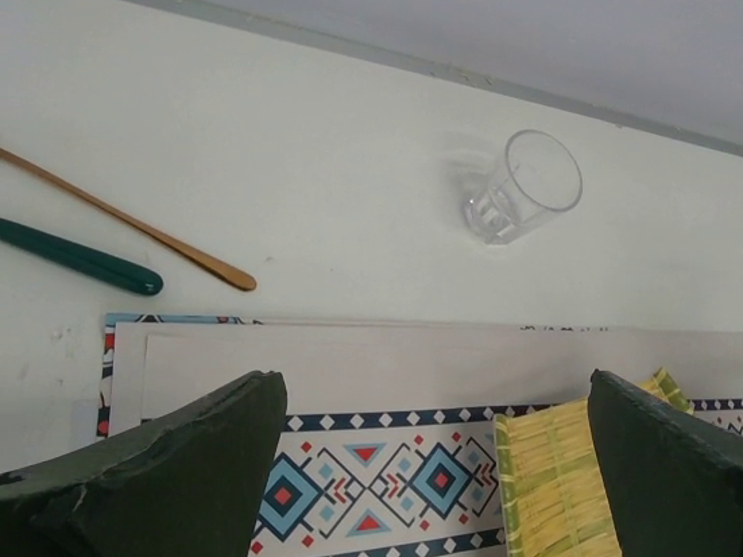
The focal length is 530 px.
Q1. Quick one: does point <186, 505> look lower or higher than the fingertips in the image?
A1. lower

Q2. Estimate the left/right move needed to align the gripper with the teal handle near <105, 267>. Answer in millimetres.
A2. left 176 mm

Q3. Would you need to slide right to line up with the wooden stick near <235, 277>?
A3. no

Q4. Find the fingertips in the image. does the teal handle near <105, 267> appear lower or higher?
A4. higher

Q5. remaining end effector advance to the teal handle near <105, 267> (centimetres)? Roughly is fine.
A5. roughly 12 cm

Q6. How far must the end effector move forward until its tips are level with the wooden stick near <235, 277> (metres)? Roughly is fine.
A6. roughly 0.14 m

